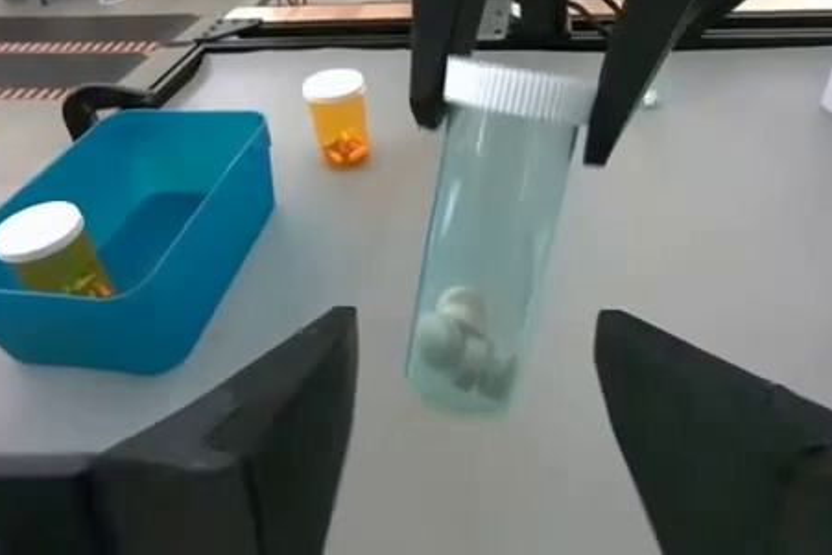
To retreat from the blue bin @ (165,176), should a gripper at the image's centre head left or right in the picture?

Right.

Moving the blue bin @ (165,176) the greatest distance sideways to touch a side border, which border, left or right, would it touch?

Right.

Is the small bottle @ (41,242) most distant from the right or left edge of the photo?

Right.

